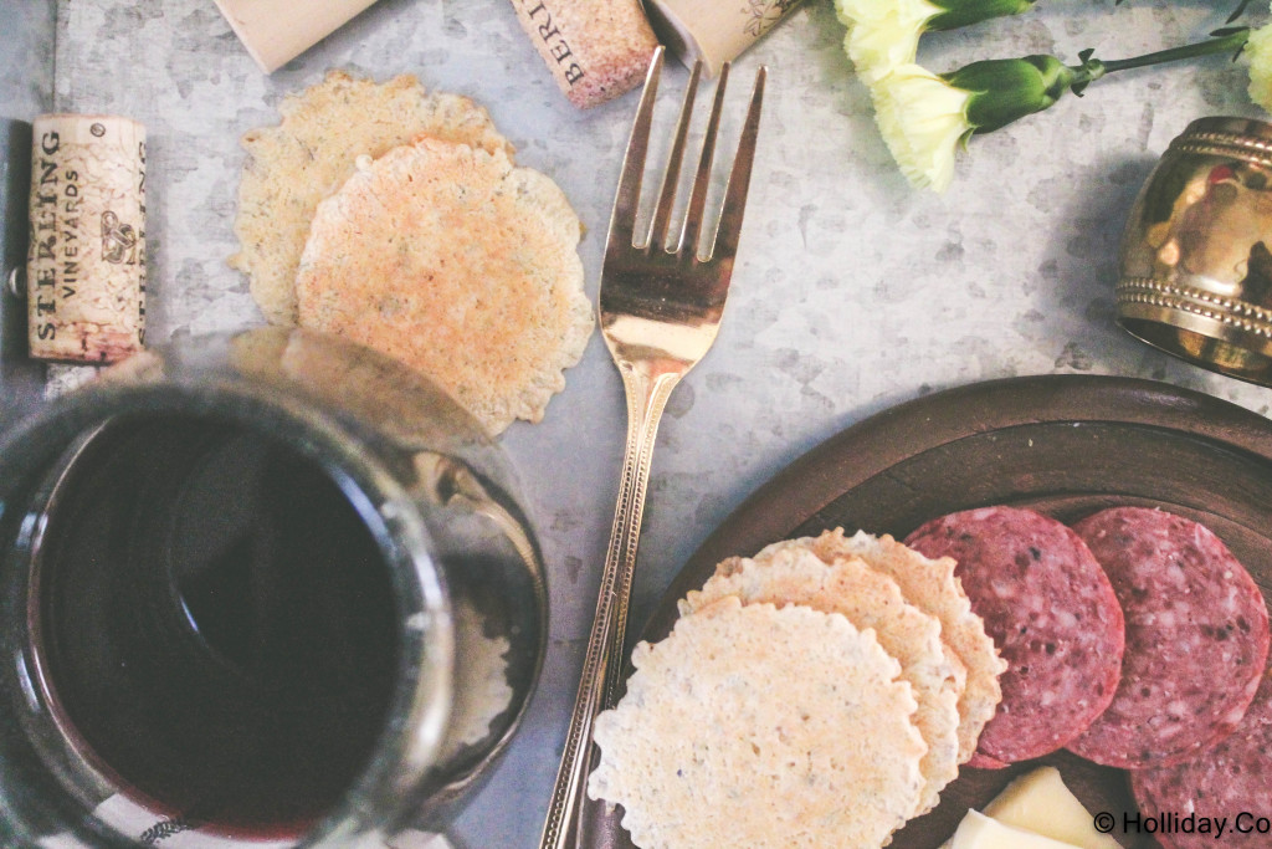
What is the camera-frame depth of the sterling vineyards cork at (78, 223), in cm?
38.4
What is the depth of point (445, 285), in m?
0.392
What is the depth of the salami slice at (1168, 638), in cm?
38.3
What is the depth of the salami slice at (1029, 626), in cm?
37.7
